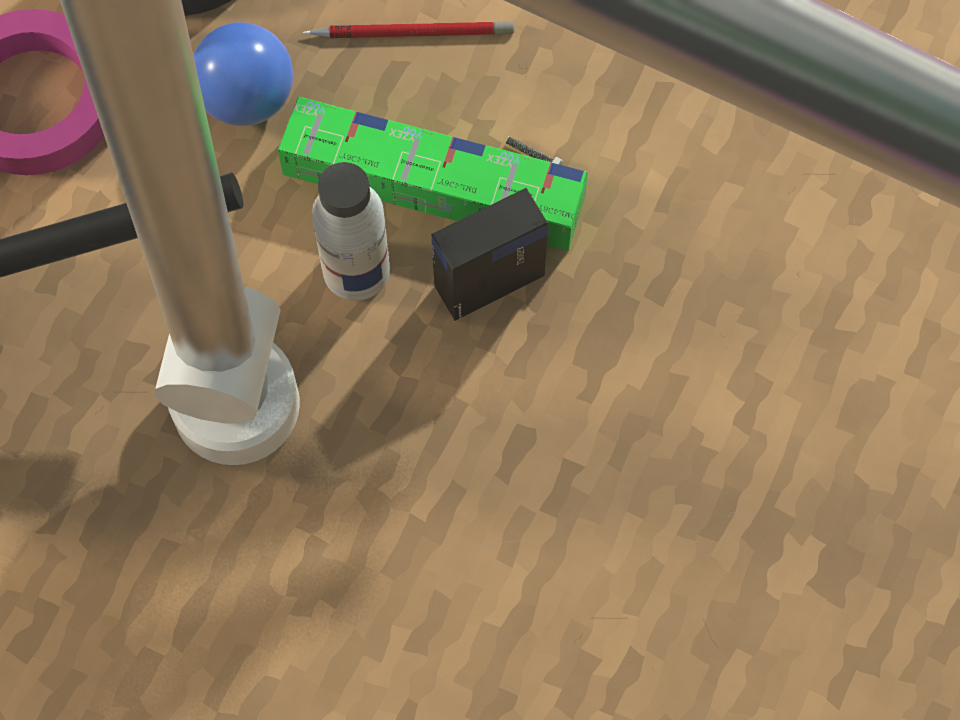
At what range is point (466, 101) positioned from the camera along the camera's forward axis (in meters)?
1.294

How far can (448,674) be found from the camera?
3.790 ft

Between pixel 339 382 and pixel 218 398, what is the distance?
0.437 feet

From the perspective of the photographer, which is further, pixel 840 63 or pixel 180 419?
pixel 180 419

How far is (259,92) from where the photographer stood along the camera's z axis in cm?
123.8

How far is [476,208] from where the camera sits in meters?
1.235

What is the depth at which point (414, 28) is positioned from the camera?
1305 mm

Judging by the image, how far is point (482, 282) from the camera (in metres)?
1.203

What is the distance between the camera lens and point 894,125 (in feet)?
2.264

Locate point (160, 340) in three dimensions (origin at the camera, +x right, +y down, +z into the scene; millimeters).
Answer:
(-203, -12, 1233)

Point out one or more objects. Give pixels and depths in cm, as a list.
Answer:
- ball (243, 73): 123.1 cm
- pen (415, 30): 130.5 cm

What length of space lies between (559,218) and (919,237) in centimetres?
23.7

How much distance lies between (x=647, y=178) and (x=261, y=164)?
254 mm

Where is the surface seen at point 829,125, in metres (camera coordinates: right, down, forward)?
(0.124, -0.083, 0.690)

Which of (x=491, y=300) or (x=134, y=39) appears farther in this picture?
(x=491, y=300)

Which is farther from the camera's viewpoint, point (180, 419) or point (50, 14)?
point (50, 14)

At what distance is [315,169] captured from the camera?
4.106ft

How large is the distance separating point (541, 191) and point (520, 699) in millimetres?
318
